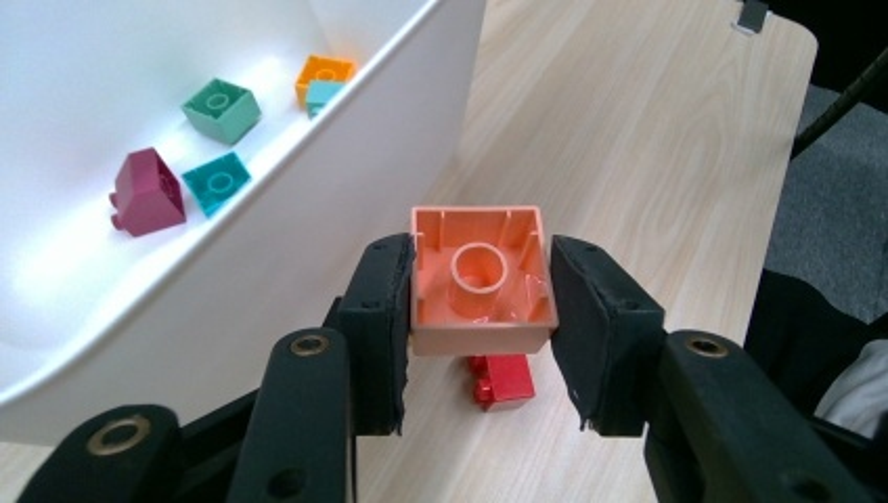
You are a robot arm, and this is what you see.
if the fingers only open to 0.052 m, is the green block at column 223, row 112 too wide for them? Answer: no
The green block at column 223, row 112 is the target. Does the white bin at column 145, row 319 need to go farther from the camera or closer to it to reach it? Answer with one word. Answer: farther
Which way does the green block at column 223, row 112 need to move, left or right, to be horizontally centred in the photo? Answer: right
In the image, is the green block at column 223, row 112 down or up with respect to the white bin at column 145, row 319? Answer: up
